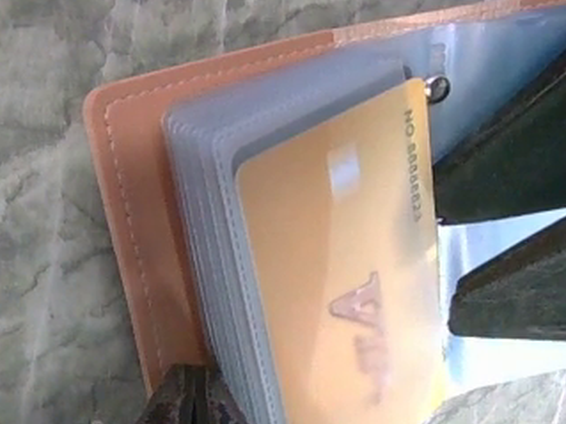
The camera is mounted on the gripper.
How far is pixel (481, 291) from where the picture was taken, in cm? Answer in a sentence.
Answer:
Measured from the camera, pixel (481, 291) is 13.1 centimeters away.
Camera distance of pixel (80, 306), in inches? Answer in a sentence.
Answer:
Seen from the camera, pixel (80, 306) lies at a depth of 5.3 inches.
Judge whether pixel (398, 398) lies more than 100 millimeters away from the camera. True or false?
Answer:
True
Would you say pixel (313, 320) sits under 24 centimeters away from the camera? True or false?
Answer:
True
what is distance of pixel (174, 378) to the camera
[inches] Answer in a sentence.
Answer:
Along the camera's viewing axis, pixel (174, 378) is 5.1 inches out.
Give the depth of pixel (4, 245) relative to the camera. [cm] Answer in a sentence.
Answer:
Pixel (4, 245) lies at roughly 12.5 centimeters from the camera.
